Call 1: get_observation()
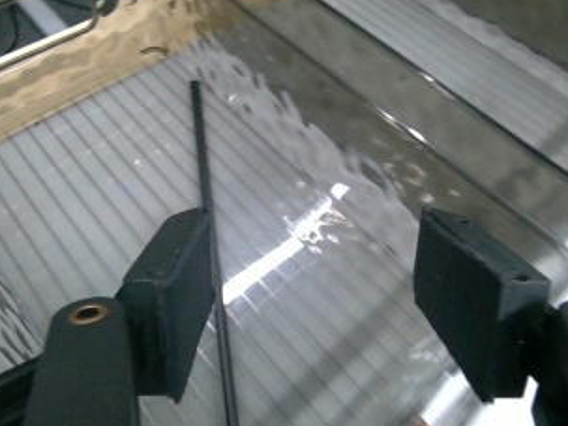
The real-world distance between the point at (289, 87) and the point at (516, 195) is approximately 4 inches.
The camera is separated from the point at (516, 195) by 6 inches.
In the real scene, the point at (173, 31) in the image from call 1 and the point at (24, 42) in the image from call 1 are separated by 3 inches, point to point.
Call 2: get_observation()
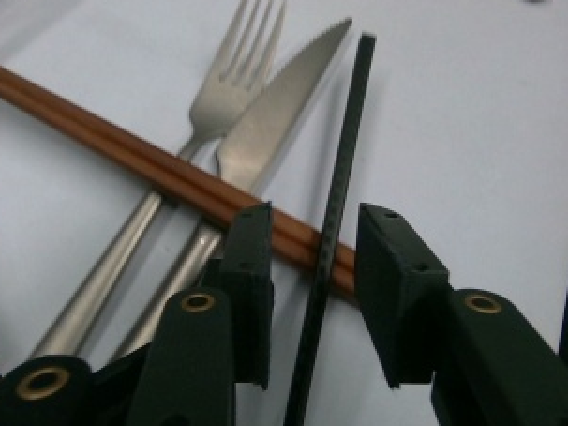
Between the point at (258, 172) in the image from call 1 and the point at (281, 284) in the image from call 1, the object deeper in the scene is the point at (258, 172) in the image from call 1.
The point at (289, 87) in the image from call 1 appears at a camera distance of 7 inches.
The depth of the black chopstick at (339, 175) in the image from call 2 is 6 inches.
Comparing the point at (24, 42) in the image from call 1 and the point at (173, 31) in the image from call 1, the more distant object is the point at (173, 31) in the image from call 1.
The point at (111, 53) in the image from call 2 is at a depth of 7 inches.
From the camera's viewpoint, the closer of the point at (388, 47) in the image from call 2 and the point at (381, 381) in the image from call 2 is the point at (381, 381) in the image from call 2.
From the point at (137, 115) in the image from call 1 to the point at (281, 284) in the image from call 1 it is 5 inches.
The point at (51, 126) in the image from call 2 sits 5 inches from the camera.
